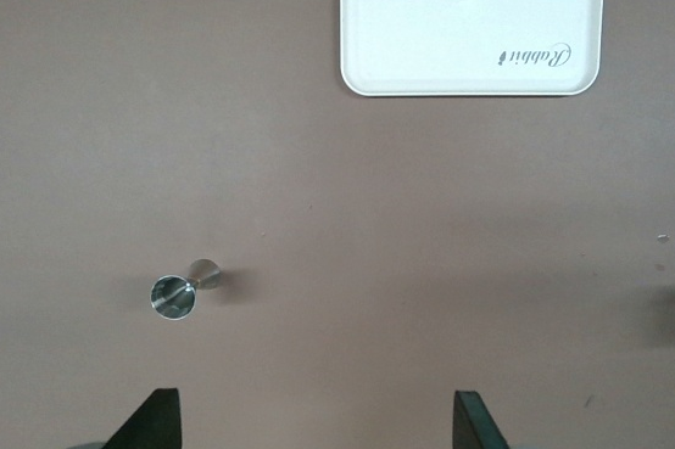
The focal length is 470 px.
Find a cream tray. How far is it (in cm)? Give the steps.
Location: (470, 66)
Opposite edges: (340, 20), (602, 20)
Apparent span = 602 - 340 = 262 px
Physical span ~ 31.2 cm
Depth = focal length * physical span / apparent span = 470 * 31.2 / 262 = 56.0 cm
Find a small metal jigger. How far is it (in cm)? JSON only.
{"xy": [178, 292], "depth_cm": 49.2}
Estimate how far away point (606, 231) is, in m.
0.594
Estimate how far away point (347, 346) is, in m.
0.615
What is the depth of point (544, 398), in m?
0.624
